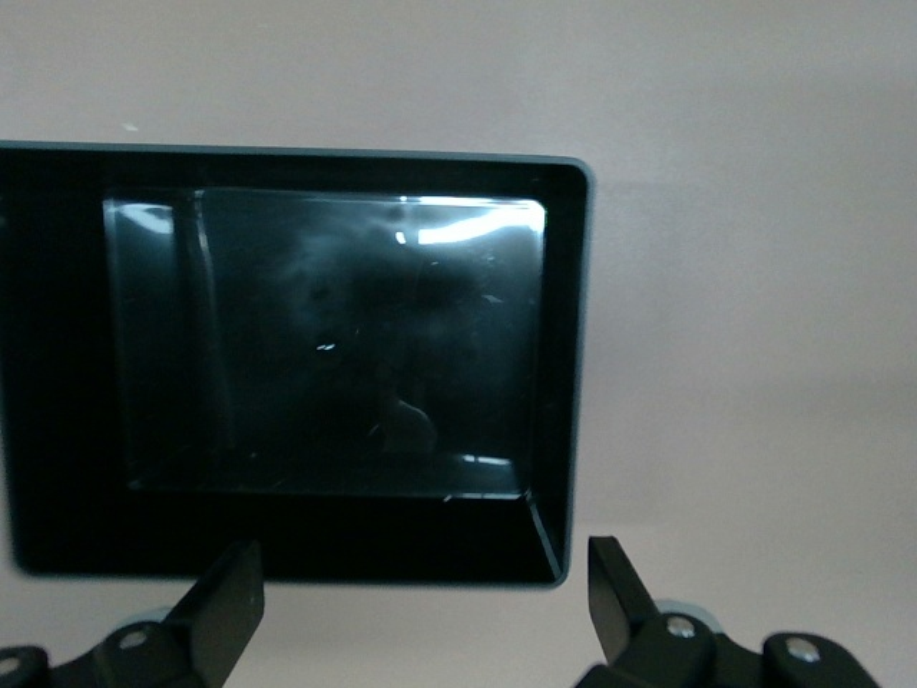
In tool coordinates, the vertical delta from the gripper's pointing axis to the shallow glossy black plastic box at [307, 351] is 29 mm up.
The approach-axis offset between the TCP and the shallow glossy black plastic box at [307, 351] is 235 mm.
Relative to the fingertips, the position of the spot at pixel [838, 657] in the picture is lower.
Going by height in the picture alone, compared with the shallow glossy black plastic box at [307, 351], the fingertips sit lower.
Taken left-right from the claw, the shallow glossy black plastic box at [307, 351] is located 97 mm to the left.
